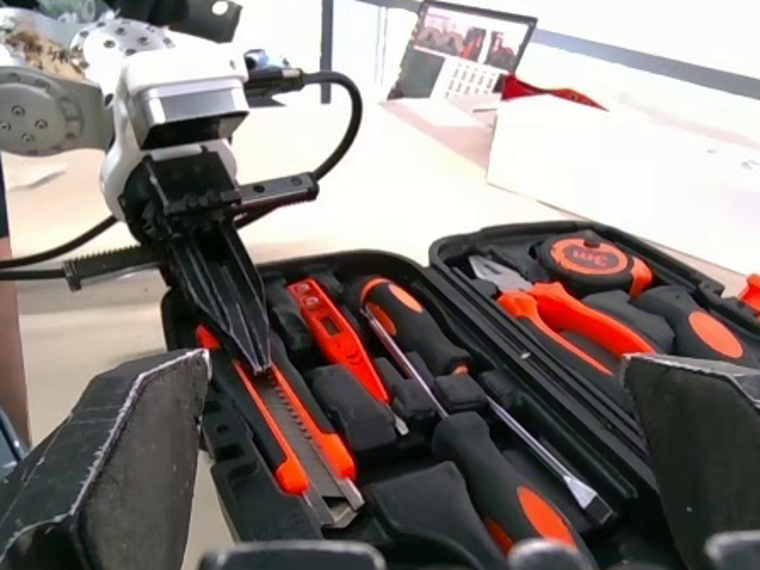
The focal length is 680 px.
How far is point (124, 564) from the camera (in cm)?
6.6
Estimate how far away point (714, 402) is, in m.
0.079
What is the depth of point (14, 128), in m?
0.329
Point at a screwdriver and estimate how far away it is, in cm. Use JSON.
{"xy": [514, 513], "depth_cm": 22.7}
